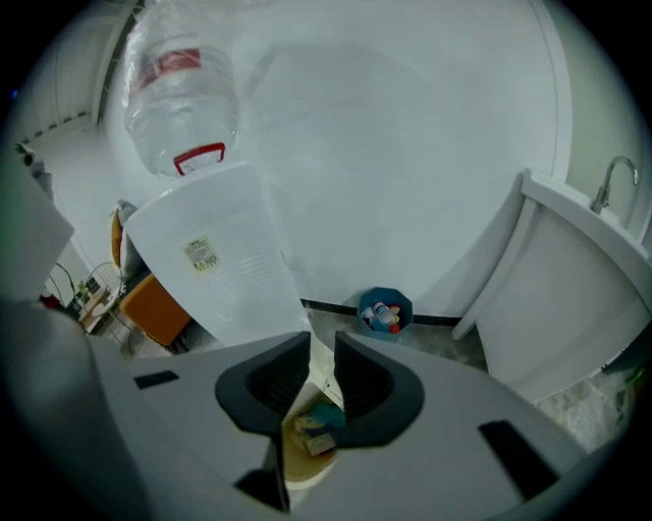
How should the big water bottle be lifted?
Grip its handle and support its weight from below, keeping it steady.
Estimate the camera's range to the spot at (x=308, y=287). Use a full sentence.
From where the picture was taken, the spot at (x=308, y=287) is about 82.8 centimeters away.
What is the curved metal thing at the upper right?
It is a tap.
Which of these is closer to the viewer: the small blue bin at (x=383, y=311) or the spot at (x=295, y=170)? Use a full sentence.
When the small blue bin at (x=383, y=311) and the spot at (x=295, y=170) are compared by distance to the camera, the closer is the spot at (x=295, y=170).
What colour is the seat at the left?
Orange-brown
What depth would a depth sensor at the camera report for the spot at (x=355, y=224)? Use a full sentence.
Relative to the camera, the spot at (x=355, y=224) sits at a depth of 52.8 centimeters.
